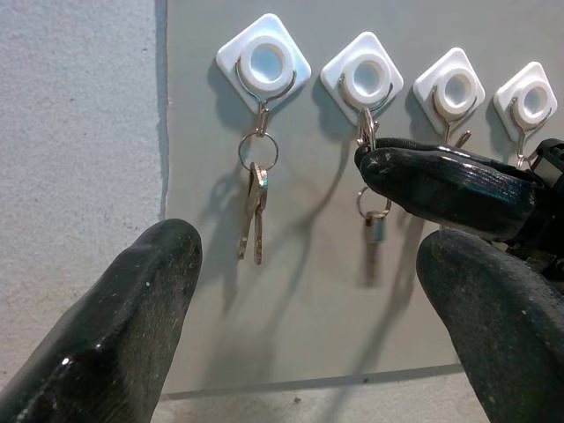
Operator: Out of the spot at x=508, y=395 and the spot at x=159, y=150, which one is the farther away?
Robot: The spot at x=159, y=150
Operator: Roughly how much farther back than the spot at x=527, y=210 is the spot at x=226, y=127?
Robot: 5.6 centimetres
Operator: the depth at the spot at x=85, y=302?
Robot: 6.3 centimetres
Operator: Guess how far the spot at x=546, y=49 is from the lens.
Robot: 24.0 centimetres
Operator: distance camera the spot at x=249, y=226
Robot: 21.0 centimetres
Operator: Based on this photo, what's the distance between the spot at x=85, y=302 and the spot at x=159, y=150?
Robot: 14.3 centimetres
